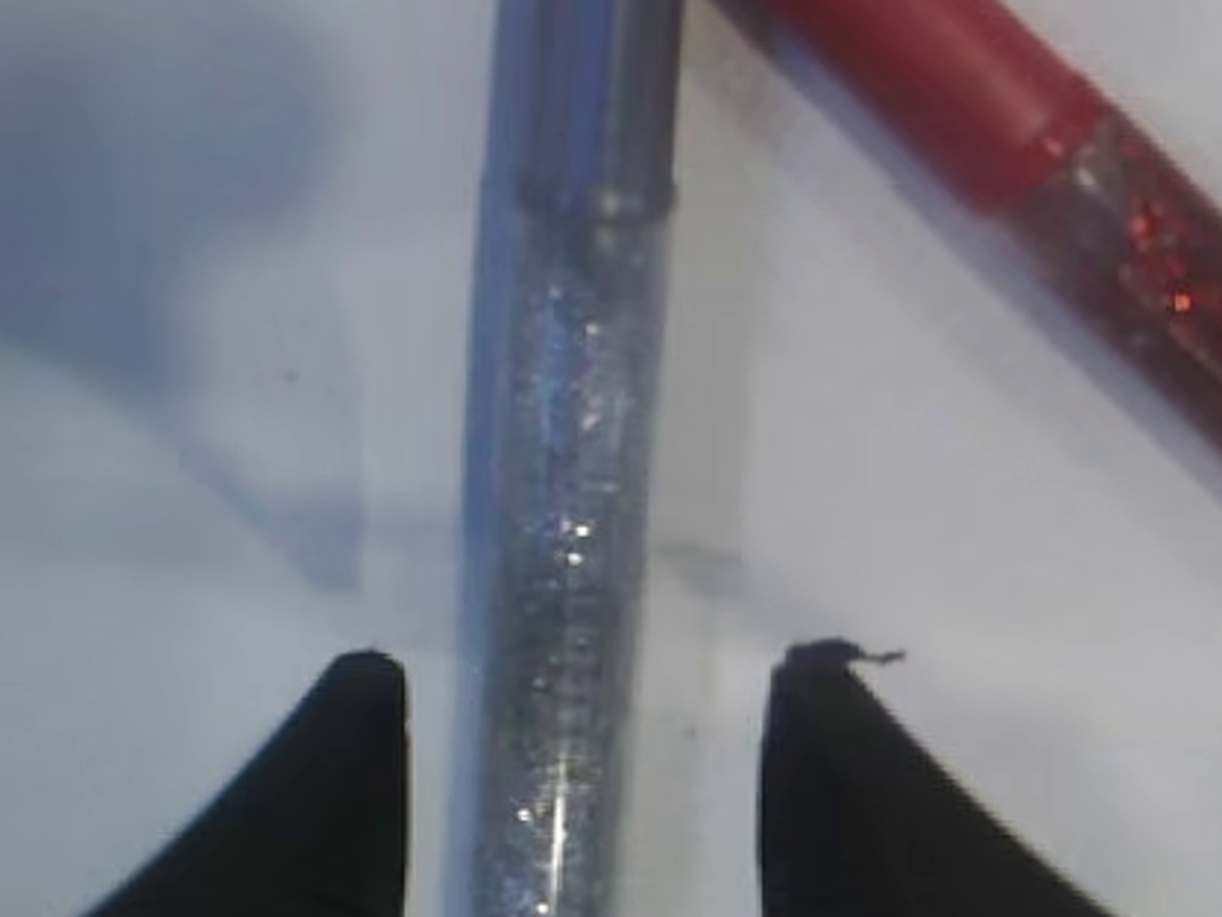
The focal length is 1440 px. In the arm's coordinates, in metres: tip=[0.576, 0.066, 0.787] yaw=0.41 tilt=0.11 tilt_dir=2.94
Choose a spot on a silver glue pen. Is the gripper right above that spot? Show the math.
Silver glue pen: at (572, 508)
Going straight down, the gripper lands at: (595, 674)
Offset right in the picture: about -0.003 m
Offset up in the picture: about 0.016 m
Picture right, in the arm's axes = (cos(yaw), sin(yaw)) = (cos(0.41), sin(0.41)) = (0.917, 0.399)
Picture up, in the arm's axes = (-sin(yaw), cos(yaw)) = (-0.399, 0.917)
Move = offset right * picture right + offset up * picture up = -0.003 * (0.917, 0.399) + 0.016 * (-0.399, 0.917) = (-0.009, 0.013) m
Target = tip + move = (0.576, 0.066) + (-0.009, 0.013) = (0.567, 0.079) m
Distance to move = sqrt((-0.009)^2 + 0.013^2) = 0.016 m
Lined up (within 0.02 m)? 0.016 < 0.02, so yes
